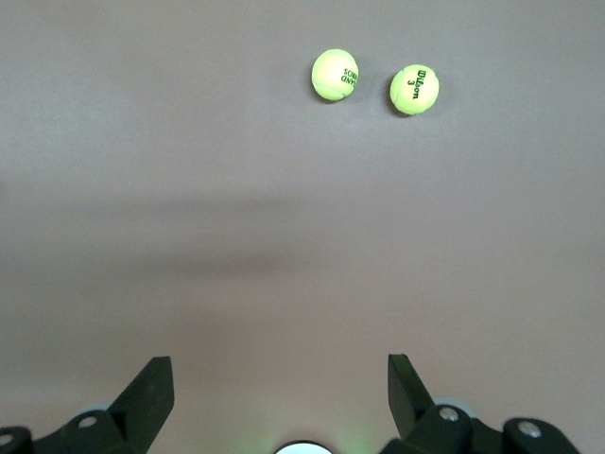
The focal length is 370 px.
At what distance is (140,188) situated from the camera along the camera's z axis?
609 mm

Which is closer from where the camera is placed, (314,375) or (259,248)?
(259,248)

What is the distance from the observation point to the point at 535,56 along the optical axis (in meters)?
0.547

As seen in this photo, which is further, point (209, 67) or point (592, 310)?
point (592, 310)

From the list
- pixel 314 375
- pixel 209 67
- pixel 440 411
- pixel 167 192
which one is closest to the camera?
pixel 440 411

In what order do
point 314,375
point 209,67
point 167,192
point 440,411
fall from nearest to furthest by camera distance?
point 440,411 < point 209,67 < point 167,192 < point 314,375

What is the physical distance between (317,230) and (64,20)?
508 mm

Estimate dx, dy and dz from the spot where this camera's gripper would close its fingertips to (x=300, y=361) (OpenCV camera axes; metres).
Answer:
(0.002, 0.185, 0.508)

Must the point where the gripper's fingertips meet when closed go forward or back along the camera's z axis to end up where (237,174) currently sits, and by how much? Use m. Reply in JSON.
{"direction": "forward", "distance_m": 0.436}

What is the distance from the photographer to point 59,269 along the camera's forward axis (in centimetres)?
64.4

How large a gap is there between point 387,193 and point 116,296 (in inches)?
20.00

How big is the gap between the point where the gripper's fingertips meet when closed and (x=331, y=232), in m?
0.459

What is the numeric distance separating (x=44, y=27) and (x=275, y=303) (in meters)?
0.568

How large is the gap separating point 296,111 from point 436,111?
0.219 m

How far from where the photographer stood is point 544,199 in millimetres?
593

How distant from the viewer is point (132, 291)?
649mm

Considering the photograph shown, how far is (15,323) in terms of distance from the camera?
668 millimetres

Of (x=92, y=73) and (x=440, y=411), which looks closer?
(x=440, y=411)

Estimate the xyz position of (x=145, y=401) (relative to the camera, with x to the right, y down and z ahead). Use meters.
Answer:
(-0.055, 0.059, 0.124)

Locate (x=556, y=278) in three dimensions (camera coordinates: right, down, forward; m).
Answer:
(0.432, 0.086, 0.622)

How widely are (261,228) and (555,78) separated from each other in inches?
20.21

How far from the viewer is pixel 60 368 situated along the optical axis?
0.687 metres

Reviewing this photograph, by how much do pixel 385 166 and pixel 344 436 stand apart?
20.37 inches

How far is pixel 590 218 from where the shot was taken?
59.7 cm

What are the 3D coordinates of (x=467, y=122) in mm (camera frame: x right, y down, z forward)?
(255, -166, 571)

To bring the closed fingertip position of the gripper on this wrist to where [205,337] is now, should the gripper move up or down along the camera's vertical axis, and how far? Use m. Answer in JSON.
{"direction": "down", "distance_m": 0.139}

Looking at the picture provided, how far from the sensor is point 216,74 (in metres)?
0.566
